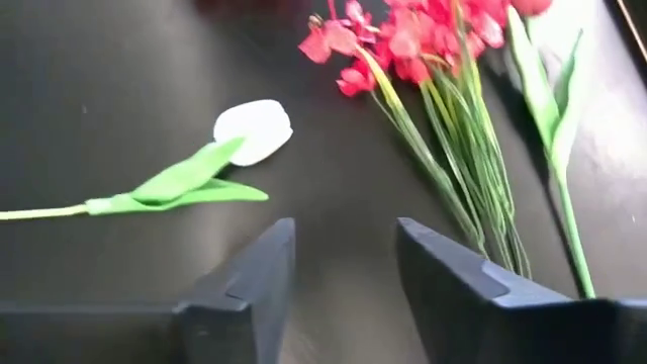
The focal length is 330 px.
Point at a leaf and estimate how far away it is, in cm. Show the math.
Pixel: (187, 175)
Opposite edges: (183, 161), (198, 186)
Size in pixels = √((198 - 183)² + (186 - 161)²) = 29 px
Physical size ≈ 1.7 cm
Distance = focal length × physical size / size in pixels = 330 × 1.7 / 29 = 19.3 cm
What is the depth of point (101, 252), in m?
0.20
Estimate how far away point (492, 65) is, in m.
0.24
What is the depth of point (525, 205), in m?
0.22
